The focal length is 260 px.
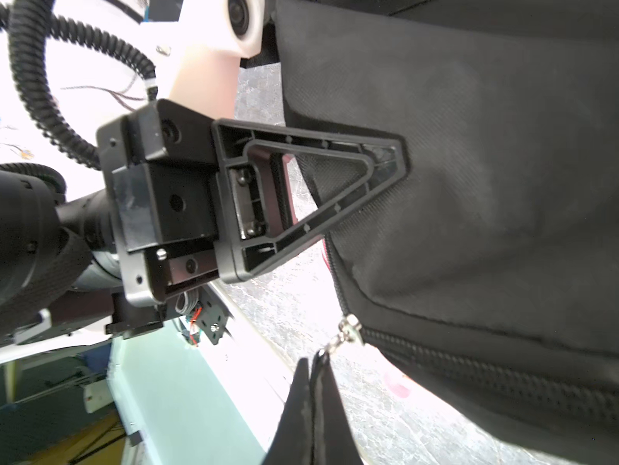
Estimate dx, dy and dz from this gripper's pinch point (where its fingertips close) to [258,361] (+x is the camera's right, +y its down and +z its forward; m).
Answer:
(-0.079, 0.135, 0.309)

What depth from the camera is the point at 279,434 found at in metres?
0.065

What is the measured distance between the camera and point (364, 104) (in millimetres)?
115

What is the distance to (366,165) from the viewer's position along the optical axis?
108mm

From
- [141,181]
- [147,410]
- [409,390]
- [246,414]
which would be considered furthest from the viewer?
[147,410]

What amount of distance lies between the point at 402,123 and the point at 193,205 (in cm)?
9.1

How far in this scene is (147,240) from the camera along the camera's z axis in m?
0.089

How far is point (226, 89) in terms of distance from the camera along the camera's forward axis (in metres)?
0.135

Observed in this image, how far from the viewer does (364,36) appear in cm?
11.7

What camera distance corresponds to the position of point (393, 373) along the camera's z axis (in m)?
0.277

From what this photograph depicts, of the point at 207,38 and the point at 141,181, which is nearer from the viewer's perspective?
the point at 141,181

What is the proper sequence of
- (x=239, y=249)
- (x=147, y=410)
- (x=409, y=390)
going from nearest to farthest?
(x=239, y=249) < (x=409, y=390) < (x=147, y=410)

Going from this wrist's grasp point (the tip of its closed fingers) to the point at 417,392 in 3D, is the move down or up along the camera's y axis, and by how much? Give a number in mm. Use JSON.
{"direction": "down", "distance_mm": 99}

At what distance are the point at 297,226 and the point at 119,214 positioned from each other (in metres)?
0.065

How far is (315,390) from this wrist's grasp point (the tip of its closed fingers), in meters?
0.017

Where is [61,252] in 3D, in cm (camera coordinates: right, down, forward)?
(-11.0, 0.8, 11.6)

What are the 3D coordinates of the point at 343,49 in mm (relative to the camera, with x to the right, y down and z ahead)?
(16, -79, 119)

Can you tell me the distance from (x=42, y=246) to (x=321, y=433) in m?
0.140

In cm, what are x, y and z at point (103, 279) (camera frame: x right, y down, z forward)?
(-11.4, 2.4, 14.4)

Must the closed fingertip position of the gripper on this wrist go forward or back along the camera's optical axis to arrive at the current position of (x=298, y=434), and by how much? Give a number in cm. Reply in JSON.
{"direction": "back", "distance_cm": 3.2}

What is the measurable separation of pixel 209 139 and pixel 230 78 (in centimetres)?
5.0

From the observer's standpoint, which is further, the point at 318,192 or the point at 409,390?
the point at 409,390

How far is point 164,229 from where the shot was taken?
90 millimetres

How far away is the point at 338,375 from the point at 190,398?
392 millimetres

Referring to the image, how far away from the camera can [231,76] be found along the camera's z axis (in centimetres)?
13.6

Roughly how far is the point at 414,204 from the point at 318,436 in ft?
0.265
